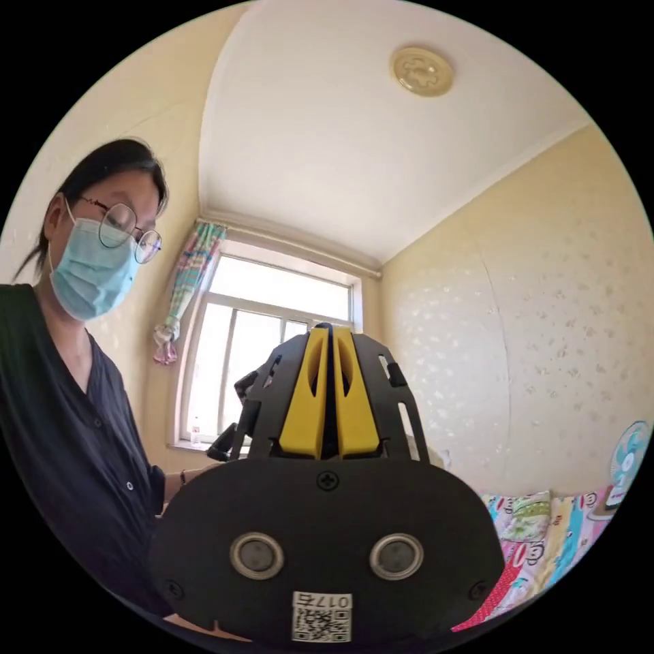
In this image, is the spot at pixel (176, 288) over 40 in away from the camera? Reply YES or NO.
YES
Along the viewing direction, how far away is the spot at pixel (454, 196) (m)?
Its depth is about 1.254 m.
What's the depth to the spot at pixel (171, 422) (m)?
The depth is 1.119 m.
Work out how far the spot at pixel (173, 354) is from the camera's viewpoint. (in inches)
49.5 in.
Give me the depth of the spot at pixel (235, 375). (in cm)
Depth: 150.6 cm.
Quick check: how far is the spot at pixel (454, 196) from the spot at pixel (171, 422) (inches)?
Close to 122.3 in.
